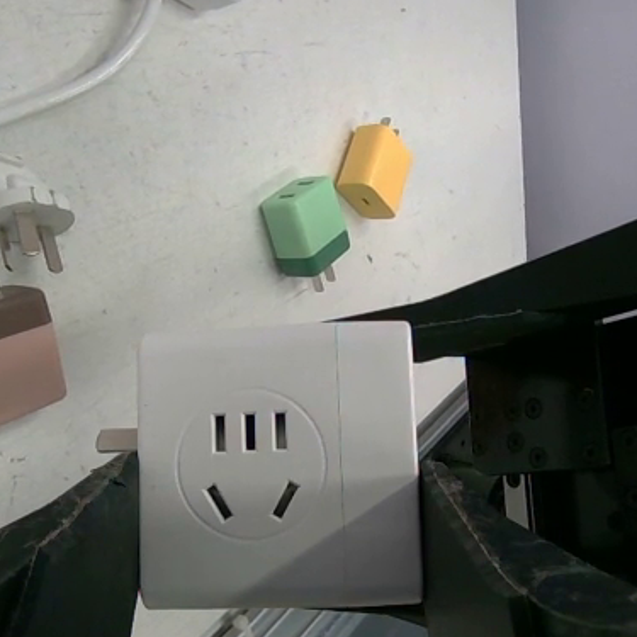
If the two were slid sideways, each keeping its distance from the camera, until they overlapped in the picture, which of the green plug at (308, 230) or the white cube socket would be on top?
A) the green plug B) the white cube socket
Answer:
B
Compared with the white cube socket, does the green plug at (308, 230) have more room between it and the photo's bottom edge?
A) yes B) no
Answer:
A
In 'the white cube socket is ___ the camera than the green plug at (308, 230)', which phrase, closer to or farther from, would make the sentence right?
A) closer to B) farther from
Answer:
A
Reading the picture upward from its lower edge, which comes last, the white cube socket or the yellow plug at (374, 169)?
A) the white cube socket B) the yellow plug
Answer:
B
